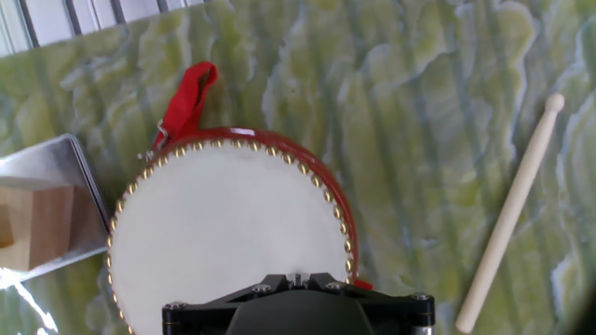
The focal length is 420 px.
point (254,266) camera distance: 10.9 inches
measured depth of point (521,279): 15.6 inches
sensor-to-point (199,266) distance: 10.9 inches
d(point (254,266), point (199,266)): 1.4 inches
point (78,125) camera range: 14.9 inches
